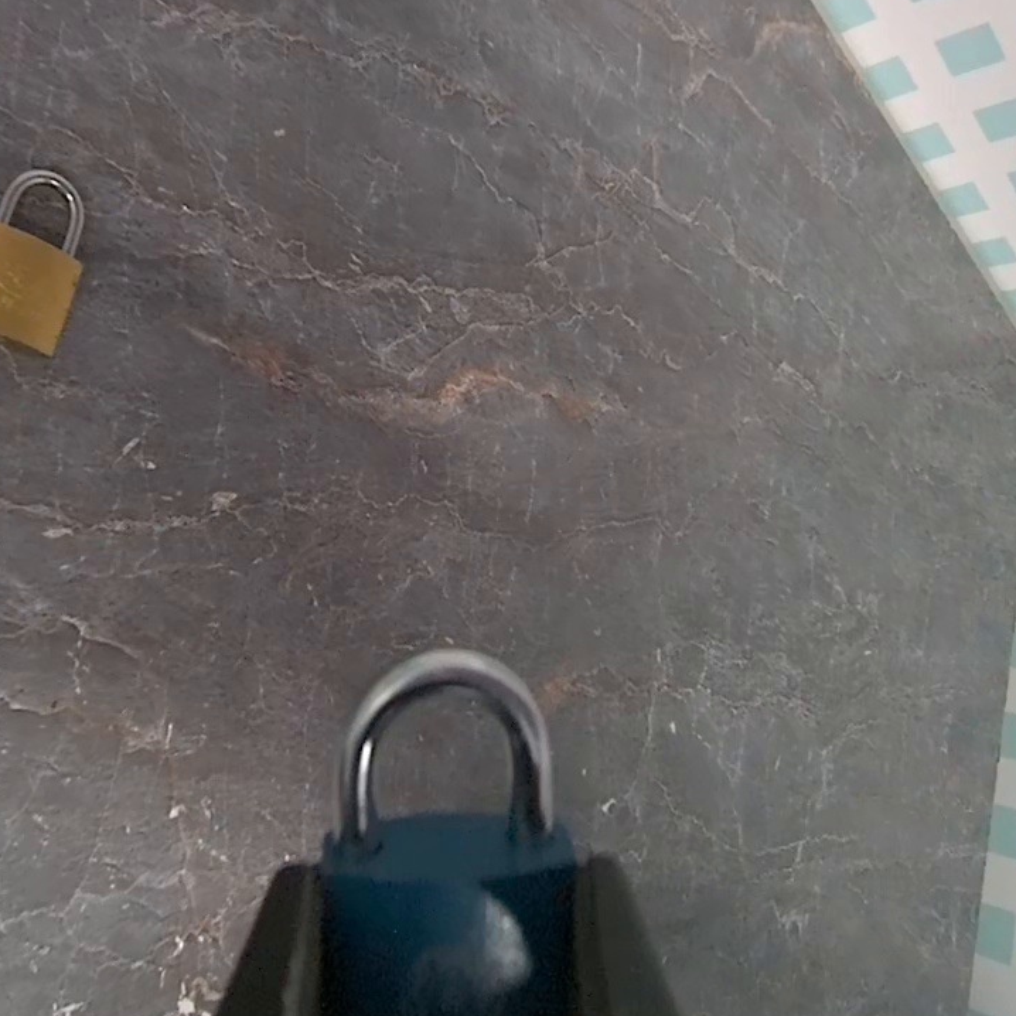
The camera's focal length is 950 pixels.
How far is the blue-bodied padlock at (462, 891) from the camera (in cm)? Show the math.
Actual size: about 2.2 cm
Edge pixels: (324, 891), (570, 891)
Apparent size = 570 - 324 = 246 px
Depth = focal length * actual size / apparent size = 950 * 2.2 / 246 = 8.5 cm
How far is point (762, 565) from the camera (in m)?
0.45
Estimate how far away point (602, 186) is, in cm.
38.9
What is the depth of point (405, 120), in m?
0.32
